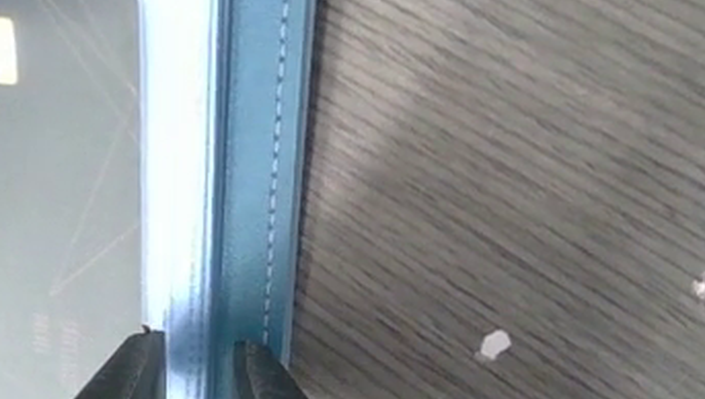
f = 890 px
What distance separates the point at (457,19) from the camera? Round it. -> Estimated at 5 inches.
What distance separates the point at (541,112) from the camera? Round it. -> Estimated at 5 inches.
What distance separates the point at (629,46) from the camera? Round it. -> Estimated at 5 inches.
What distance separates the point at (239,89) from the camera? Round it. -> Estimated at 6 inches.
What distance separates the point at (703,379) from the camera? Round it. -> Estimated at 5 inches.
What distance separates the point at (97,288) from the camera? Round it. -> Estimated at 6 inches.
